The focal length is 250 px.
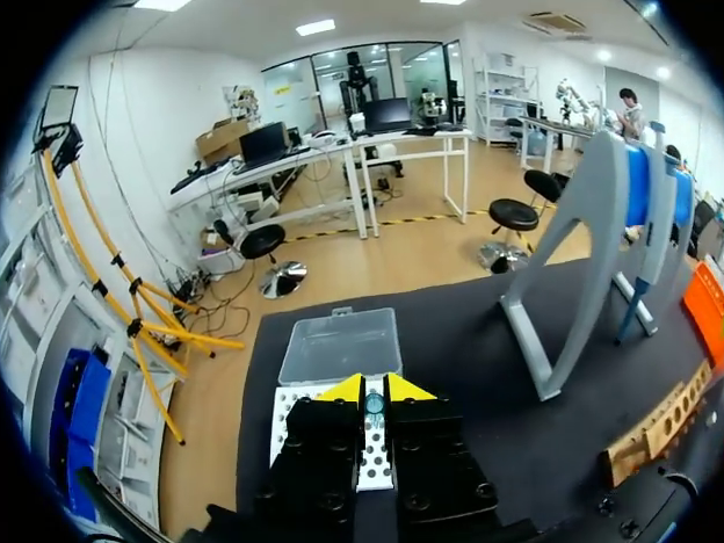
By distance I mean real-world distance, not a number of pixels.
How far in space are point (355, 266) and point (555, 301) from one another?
141.3cm

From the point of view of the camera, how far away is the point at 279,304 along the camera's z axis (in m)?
1.535

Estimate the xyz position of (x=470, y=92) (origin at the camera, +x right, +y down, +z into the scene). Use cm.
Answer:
(190.0, -329.7, 326.5)

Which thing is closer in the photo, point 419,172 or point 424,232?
point 424,232

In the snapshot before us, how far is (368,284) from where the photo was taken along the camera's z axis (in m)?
1.511

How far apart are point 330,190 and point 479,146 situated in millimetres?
2720

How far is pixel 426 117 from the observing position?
1598 millimetres

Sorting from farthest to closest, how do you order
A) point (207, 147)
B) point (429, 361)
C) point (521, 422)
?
1. point (207, 147)
2. point (429, 361)
3. point (521, 422)

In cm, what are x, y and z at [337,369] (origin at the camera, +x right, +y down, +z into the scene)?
(-3.1, 11.7, 27.8)

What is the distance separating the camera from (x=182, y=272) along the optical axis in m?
1.855

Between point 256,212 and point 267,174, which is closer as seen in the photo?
point 267,174

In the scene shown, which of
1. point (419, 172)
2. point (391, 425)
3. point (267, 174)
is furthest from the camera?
point (419, 172)

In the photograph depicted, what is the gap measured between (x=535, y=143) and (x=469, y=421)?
4312mm

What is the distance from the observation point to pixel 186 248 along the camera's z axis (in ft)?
6.415

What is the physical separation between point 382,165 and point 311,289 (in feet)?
7.364

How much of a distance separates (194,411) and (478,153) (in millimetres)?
4351

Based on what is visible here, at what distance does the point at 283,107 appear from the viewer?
4377mm

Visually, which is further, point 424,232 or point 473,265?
point 424,232

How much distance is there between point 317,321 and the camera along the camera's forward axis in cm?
31.6

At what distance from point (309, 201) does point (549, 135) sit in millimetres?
2933

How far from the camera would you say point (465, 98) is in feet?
11.326

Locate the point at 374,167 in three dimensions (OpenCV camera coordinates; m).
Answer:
(0.154, -1.408, 3.127)

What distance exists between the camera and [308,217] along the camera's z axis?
2.378 m
